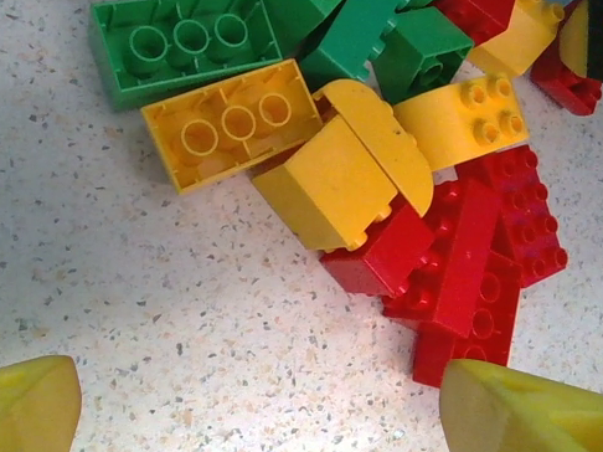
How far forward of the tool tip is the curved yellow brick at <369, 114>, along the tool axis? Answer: 11.3 cm.
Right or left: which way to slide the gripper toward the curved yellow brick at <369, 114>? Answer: Right.
